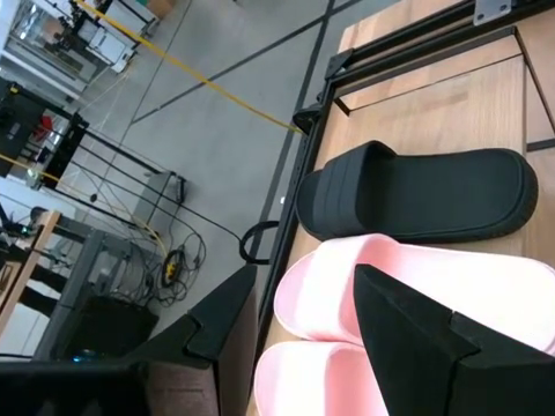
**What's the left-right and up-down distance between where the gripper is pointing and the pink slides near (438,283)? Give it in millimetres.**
120 mm right, 93 mm down

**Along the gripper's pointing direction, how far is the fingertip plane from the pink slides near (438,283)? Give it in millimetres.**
roughly 152 mm

